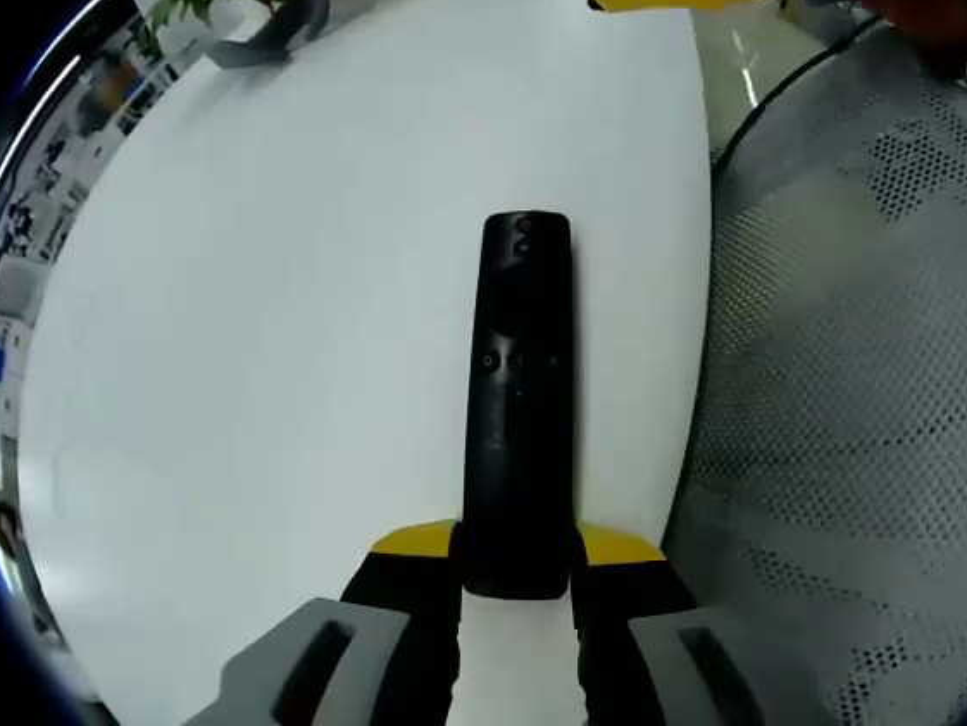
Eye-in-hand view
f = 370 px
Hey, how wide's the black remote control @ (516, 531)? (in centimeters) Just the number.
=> 3.3
